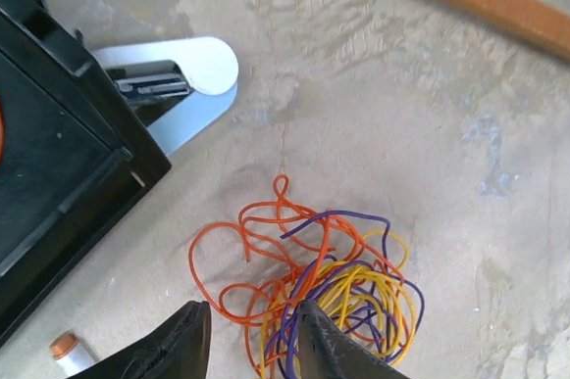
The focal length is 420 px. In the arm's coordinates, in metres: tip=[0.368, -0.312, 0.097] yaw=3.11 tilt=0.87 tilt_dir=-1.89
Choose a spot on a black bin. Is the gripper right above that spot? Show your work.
Black bin: pixel (1, 225)
Going straight down, the gripper lands at: (211, 284)
Error right in the image ≈ -0.097 m
Error up in the image ≈ 0.030 m
Image right, in the arm's axes = (cos(yaw), sin(yaw)) = (cos(3.11), sin(3.11)) = (-1.000, 0.032)
Image up, in the arm's axes = (-sin(yaw), cos(yaw)) = (-0.032, -1.000)
Move = error right · image right + error up · image up = -0.097 · (-1.000, 0.032) + 0.030 · (-0.032, -1.000) = (0.096, -0.033) m
New position = tip + move = (0.368, -0.312) + (0.096, -0.033) = (0.464, -0.345) m
Length of the move = √(0.096² + (-0.033)²) = 0.102 m
Lined up (within 0.02 m)? 0.102 ≥ 0.02, so no
